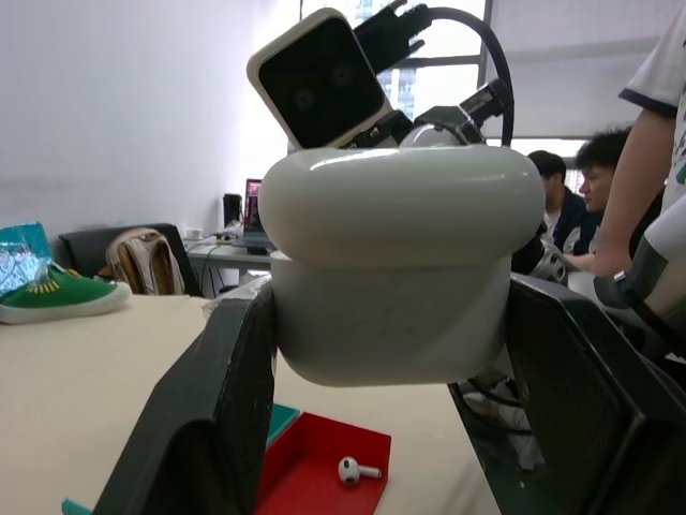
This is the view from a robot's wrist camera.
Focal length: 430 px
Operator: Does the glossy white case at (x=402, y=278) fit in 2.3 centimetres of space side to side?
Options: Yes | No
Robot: No
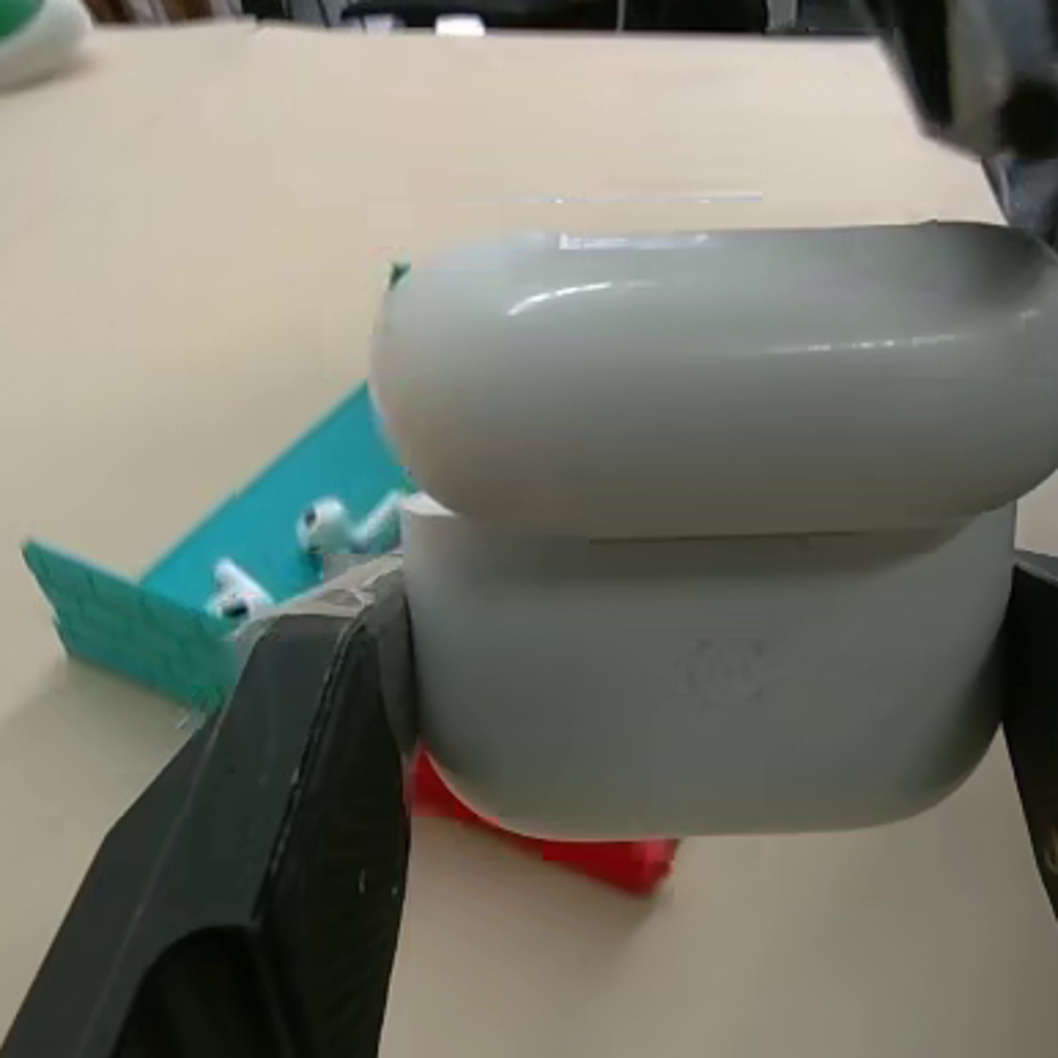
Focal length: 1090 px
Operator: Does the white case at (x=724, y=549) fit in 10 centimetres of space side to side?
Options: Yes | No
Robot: Yes
